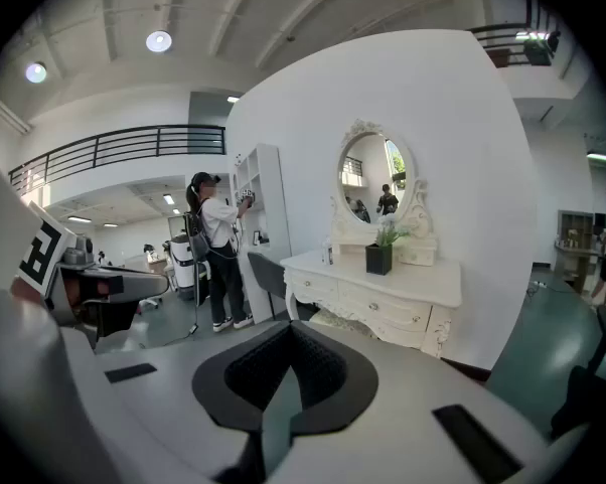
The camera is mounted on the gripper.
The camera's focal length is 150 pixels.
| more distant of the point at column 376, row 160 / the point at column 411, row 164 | The point at column 376, row 160. |
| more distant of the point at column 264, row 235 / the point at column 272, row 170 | The point at column 264, row 235. |
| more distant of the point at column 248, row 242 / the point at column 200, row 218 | The point at column 248, row 242. |
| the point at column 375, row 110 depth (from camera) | 70.6 cm. |
